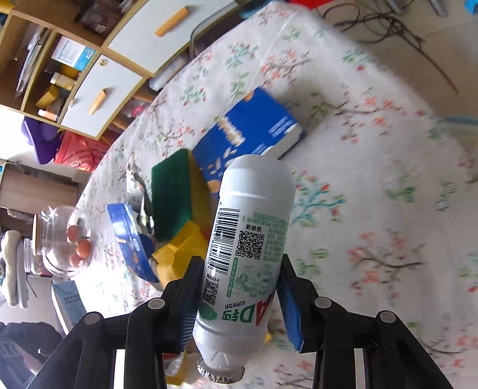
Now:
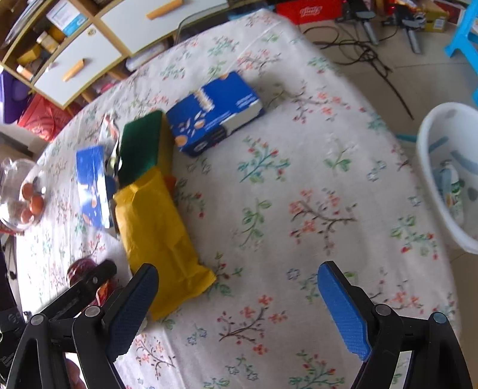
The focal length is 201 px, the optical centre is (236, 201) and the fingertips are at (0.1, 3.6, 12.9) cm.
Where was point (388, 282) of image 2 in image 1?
[452, 327]
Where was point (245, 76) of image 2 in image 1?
[274, 88]
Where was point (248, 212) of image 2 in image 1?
[302, 263]
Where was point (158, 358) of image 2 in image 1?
out of view
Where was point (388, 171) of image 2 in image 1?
[457, 194]
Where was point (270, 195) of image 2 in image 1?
[325, 241]
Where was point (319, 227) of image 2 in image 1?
[382, 276]
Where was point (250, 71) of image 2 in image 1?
[278, 81]
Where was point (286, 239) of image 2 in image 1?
[347, 292]
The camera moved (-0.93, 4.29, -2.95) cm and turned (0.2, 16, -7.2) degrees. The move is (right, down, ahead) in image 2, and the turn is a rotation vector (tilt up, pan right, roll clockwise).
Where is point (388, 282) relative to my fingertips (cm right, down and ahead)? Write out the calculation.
Same point in image 1: (452, 327)
Lens distortion: too large to triangulate
Depth by eye: about 13.4 cm
Right of the camera: about 13.9 cm
Down from the camera: about 7.4 cm
From the fingertips = (right, down, depth) - fingertips = (13.9, 7.4, 13.4) - (0.1, 3.6, 12.9) = (13.8, 3.8, 0.5) cm
Between the fingers? no
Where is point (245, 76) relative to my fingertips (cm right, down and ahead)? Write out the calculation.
Same point in image 1: (274, 88)
Lens distortion: too large to triangulate
Depth by eye: about 21.2 cm
Right of the camera: about 1.1 cm
Down from the camera: about -15.4 cm
From the fingertips = (right, down, depth) - fingertips = (1.1, -15.4, 21.2) - (0.1, 3.6, 12.9) = (1.0, -19.0, 8.3) cm
Between the fingers? no
